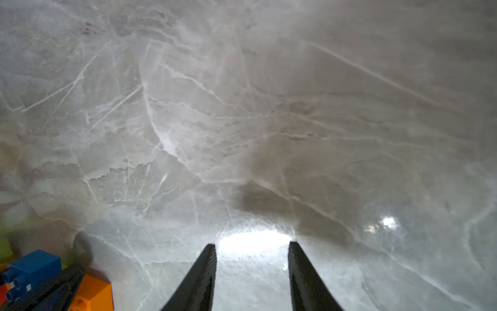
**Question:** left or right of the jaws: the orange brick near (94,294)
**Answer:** Confirmed: left.

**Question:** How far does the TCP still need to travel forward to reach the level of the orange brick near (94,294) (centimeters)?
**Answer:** Around 2.6 cm to go.

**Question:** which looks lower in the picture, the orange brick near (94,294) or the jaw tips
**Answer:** The orange brick near (94,294) is lower in the picture.

